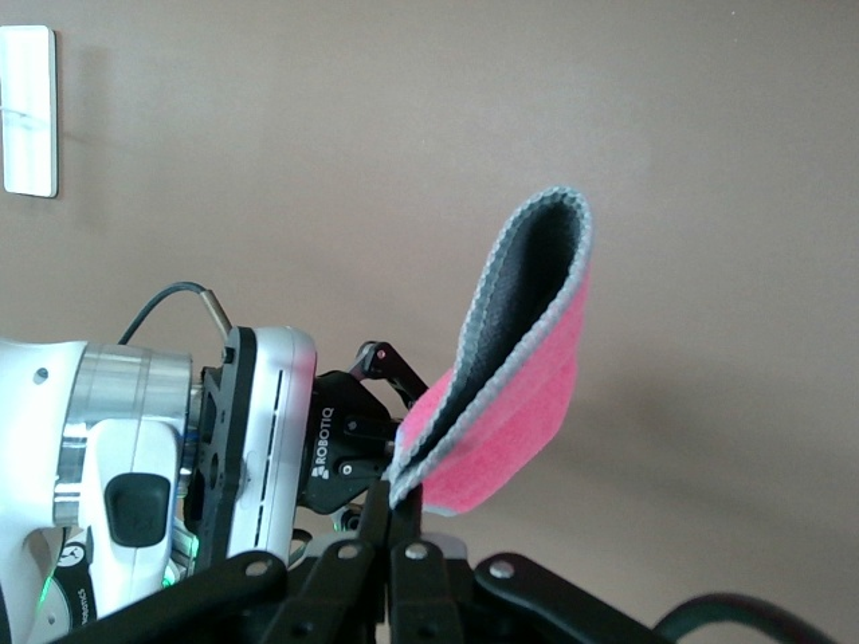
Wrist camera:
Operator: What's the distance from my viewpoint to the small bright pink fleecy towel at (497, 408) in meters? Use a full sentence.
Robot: The distance from the camera to the small bright pink fleecy towel at (497, 408) is 0.157 metres.
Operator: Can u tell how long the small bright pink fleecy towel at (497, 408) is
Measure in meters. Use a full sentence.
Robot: Along its longest axis, the small bright pink fleecy towel at (497, 408) measures 0.103 metres.
